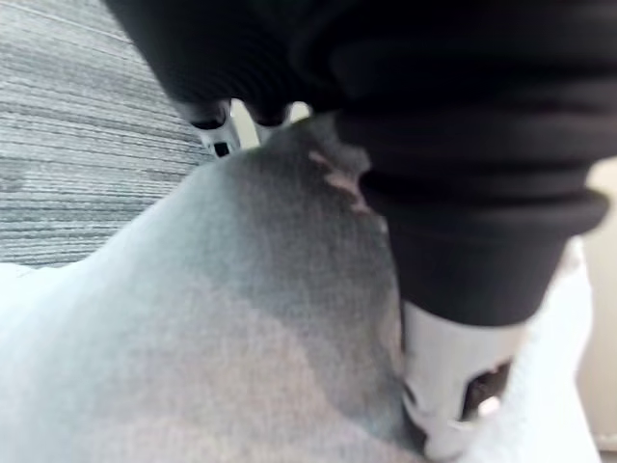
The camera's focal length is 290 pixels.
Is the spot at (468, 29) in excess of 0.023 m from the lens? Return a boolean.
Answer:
true
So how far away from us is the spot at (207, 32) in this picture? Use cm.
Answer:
That's 6.4 cm.
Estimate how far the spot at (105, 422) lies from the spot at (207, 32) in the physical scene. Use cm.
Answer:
approx 9.0 cm
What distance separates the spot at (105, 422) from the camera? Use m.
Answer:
The depth is 0.065 m.
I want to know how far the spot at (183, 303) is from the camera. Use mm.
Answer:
Maybe 71 mm.
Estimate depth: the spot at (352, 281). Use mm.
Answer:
About 82 mm.
